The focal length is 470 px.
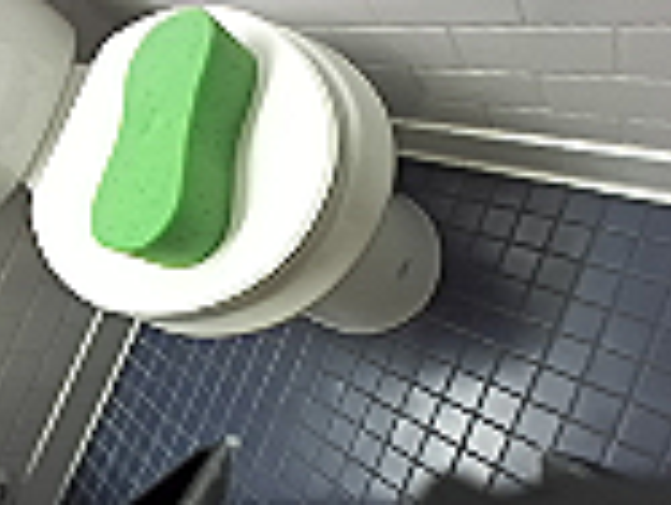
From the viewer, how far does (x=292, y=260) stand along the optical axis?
15.22 inches

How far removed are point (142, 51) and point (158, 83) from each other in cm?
5.6

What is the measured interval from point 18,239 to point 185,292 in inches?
25.54

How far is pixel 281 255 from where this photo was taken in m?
0.378

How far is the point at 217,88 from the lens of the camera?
15.91 inches

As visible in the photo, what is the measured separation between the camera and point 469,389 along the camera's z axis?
71.5 cm

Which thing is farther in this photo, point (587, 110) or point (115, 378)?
point (115, 378)

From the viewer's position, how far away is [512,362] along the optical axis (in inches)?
27.53

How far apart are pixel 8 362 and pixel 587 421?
103.7 cm

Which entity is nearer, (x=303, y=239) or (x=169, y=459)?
(x=303, y=239)

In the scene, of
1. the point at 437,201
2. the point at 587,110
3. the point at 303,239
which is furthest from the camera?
the point at 437,201

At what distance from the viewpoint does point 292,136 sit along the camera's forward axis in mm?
404

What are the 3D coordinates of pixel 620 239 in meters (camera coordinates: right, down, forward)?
(0.394, -0.019, 0.682)

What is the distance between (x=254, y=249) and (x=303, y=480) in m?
0.566

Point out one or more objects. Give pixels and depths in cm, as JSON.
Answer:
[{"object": "sponge", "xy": [174, 136], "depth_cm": 38.3}]

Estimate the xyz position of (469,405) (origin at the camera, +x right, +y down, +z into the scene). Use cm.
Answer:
(19.7, 22.7, 70.8)

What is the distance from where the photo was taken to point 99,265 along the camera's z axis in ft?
1.618

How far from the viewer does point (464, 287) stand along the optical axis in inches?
30.02
